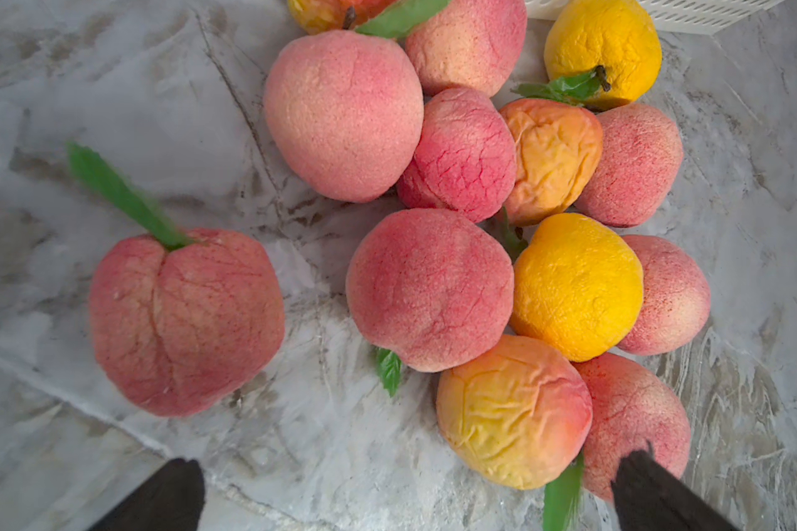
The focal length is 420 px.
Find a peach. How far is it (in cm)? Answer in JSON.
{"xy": [513, 400], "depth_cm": 18.1}
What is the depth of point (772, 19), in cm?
49.6
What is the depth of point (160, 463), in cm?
17.1
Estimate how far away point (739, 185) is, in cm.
40.5
